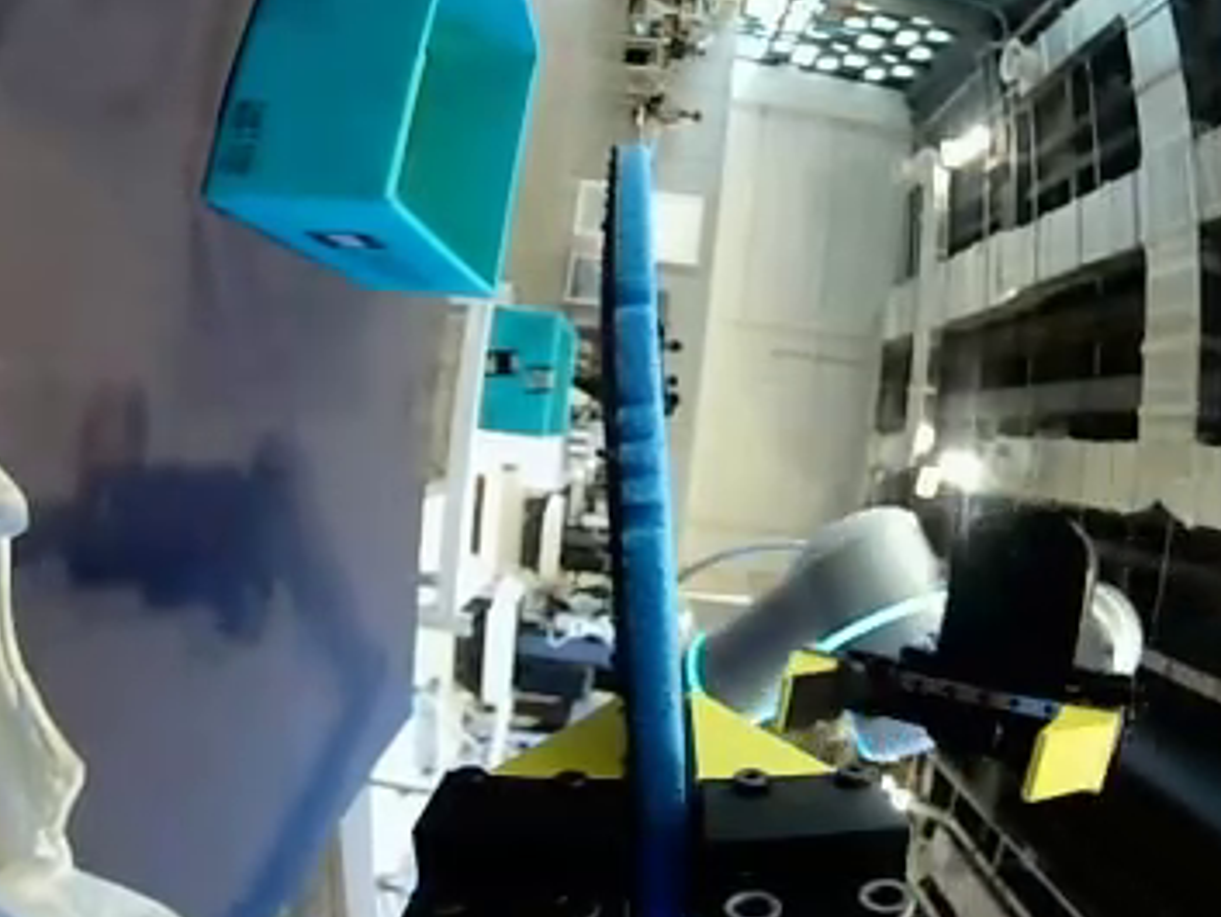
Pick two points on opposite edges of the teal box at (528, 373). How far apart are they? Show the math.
Actual span ≈ 28.1 cm
Edge pixels: (522, 434), (535, 311)
Apparent span = √((535 - 522)² + (434 - 311)²) = 124 px
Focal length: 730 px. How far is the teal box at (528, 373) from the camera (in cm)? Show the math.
Distance = focal length × actual span / apparent span = 730 × 28.1 / 124 = 165.4 cm
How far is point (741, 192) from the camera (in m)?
7.50
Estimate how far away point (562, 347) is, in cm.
168.6
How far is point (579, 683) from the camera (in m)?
4.14
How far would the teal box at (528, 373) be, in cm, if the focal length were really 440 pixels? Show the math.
Distance = focal length × actual span / apparent span = 440 × 28.1 / 124 = 99.7 cm
